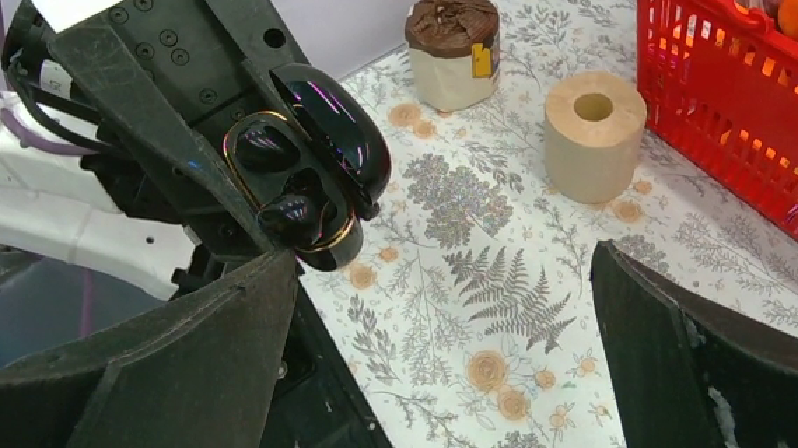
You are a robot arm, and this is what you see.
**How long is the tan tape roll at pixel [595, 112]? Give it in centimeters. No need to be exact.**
Roughly 14 centimeters.

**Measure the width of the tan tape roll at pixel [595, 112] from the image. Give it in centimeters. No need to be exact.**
Around 10 centimeters across.

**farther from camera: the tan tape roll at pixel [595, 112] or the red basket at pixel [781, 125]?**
It's the tan tape roll.

